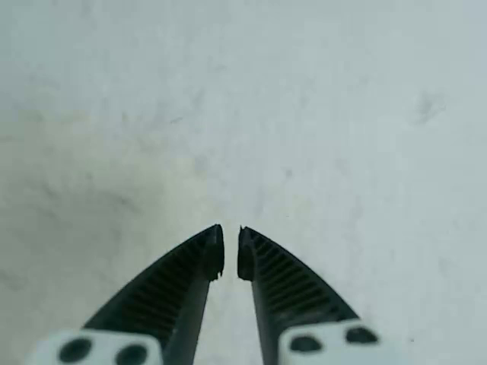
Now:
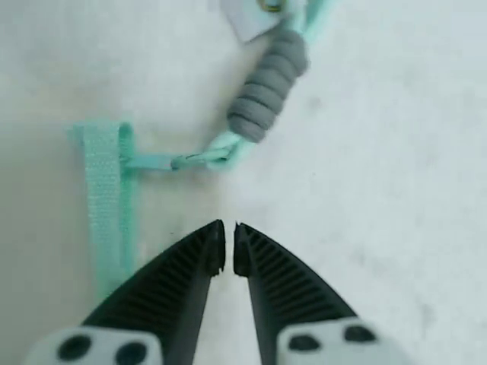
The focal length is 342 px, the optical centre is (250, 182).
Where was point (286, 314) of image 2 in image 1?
on the gripper
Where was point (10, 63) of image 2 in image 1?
[98, 129]
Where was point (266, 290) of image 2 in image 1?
on the gripper
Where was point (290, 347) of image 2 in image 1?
on the gripper
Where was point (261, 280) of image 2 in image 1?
on the gripper
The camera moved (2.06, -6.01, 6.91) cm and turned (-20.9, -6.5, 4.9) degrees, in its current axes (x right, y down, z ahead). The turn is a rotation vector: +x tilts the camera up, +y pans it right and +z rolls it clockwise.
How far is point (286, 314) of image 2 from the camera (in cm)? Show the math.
Same point in image 1: it moves with the camera, so can't triangulate
Depth by eye ≈ 8.9 cm
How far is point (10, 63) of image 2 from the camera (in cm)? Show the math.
Same point in image 1: (98, 129)
Lens distortion: small
Without the rotation = (98, 129) rotated by (20.9, 6.5, -4.9) degrees = (117, 7)
Parallax in x = 117 − 10 = 107 px
Pixels from centre = 117 − 250 = -133 px
Depth = (focal length × move right − pixels from centre × move ahead) ÷ parallax = (342 × 2.06 − (-133) × 6.91) ÷ 107 = (704.52 − (-919.03)) ÷ 107 = 1623.55 ÷ 107 = 15.2 cm
